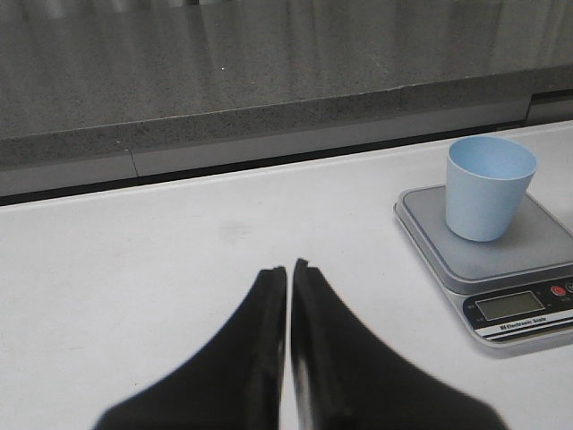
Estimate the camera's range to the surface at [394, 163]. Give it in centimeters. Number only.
62.2

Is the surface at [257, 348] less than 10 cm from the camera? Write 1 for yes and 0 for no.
1

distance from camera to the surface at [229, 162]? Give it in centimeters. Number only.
62.4

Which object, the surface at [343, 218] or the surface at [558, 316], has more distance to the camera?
surface at [343, 218]

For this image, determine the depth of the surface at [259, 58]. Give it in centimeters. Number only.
72.1

